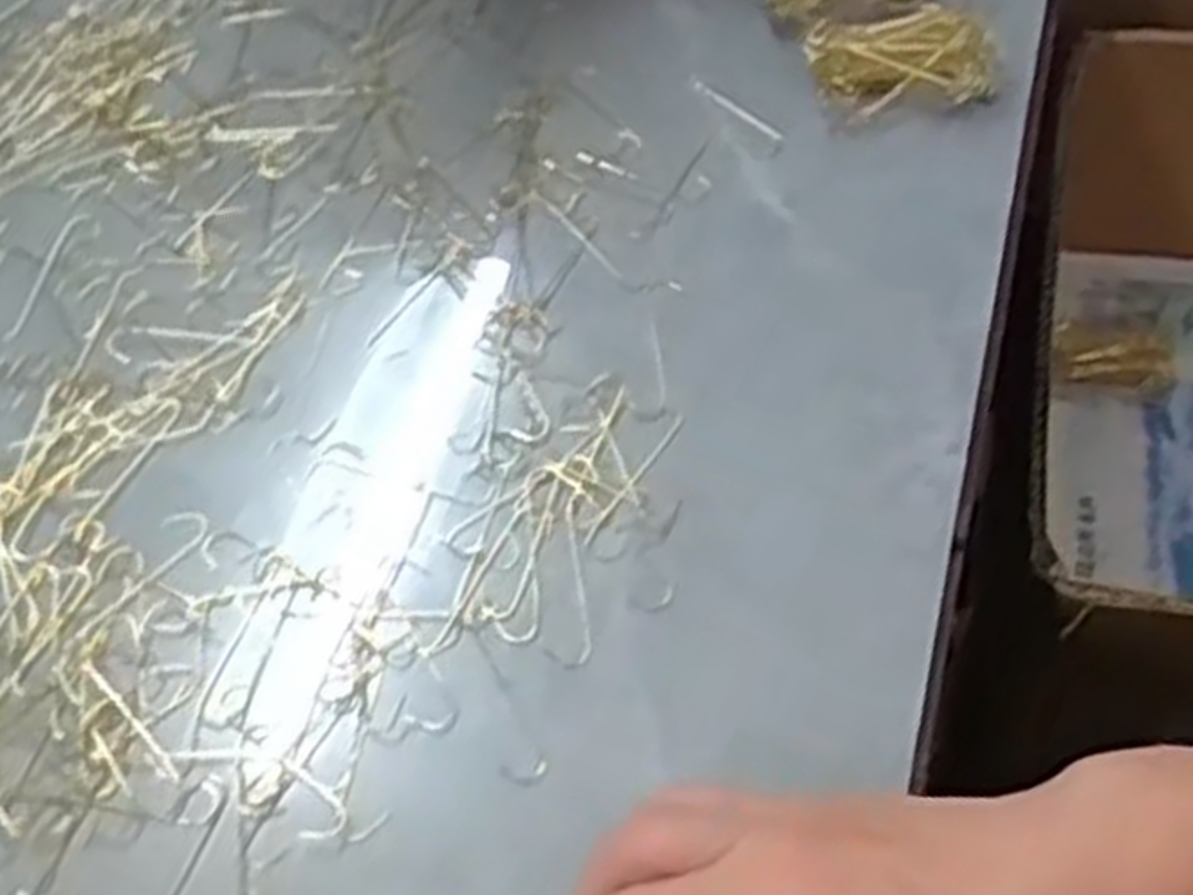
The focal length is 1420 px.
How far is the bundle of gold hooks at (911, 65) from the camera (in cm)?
57.7
